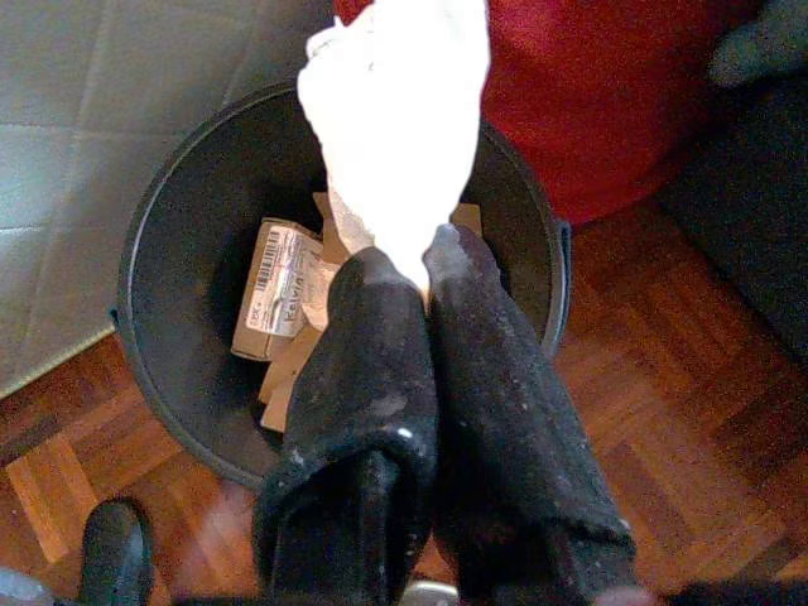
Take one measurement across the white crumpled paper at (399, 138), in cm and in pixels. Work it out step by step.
Physical size ≈ 3.1 cm
Edges: (311, 126), (475, 150)
Size in the image = sqrt((475 - 311)^2 + (150 - 126)^2) = 166 px
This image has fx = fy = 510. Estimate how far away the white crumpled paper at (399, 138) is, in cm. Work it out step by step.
Depth = focal length * physical size / size in the image = 510 * 3.1 / 166 = 9.5 cm
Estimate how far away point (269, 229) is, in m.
0.45
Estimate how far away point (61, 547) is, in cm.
57.0
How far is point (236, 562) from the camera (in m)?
0.55
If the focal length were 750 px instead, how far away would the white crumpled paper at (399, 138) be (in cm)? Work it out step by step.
Depth = focal length * physical size / size in the image = 750 * 3.1 / 166 = 14.0 cm
